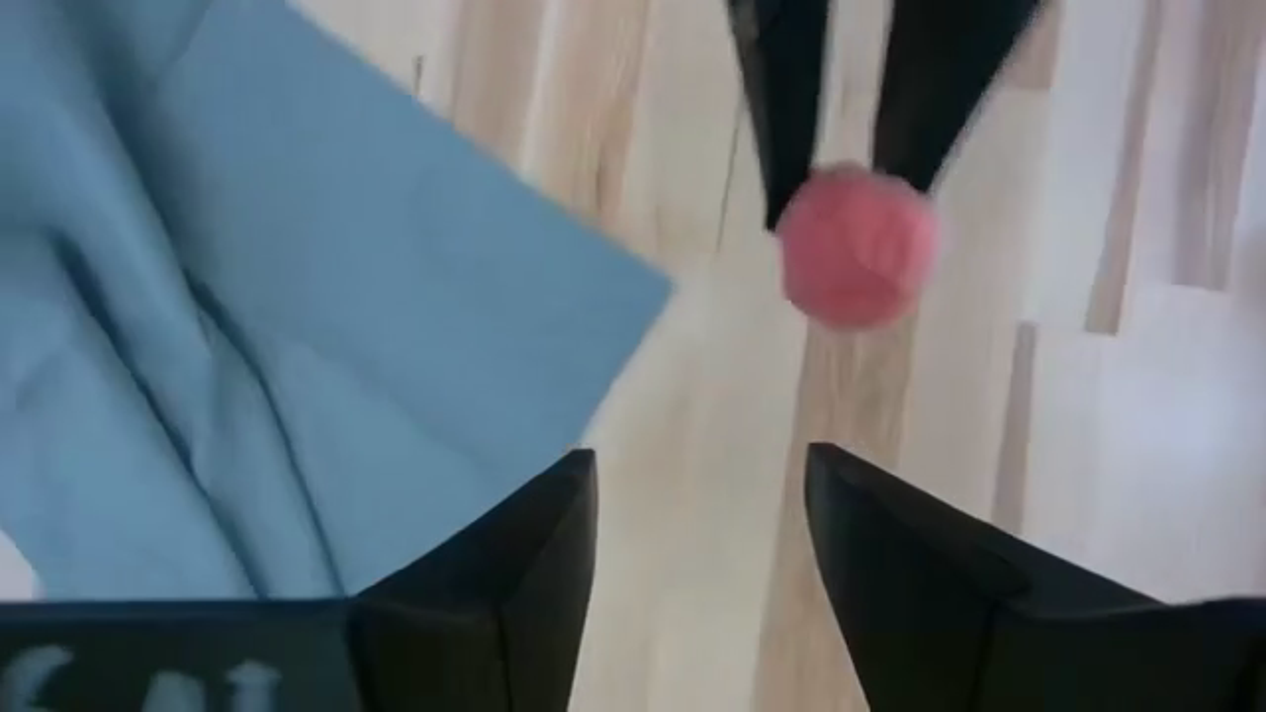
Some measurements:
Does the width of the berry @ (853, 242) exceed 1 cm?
Yes.
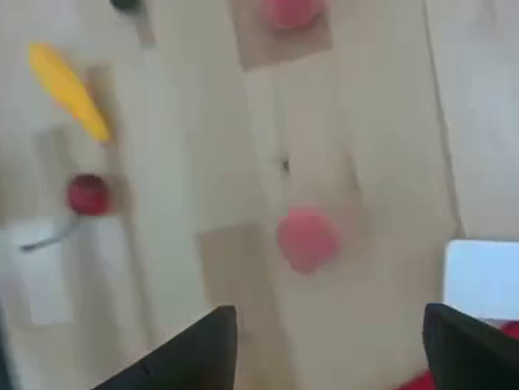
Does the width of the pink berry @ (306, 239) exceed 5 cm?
No.
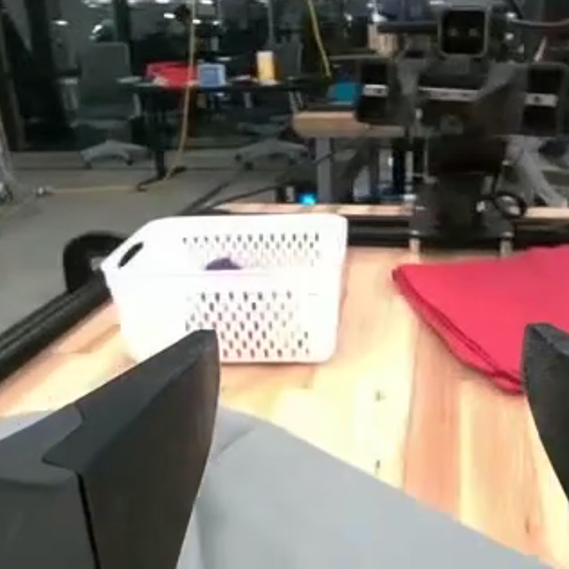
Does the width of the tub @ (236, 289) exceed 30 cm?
No.
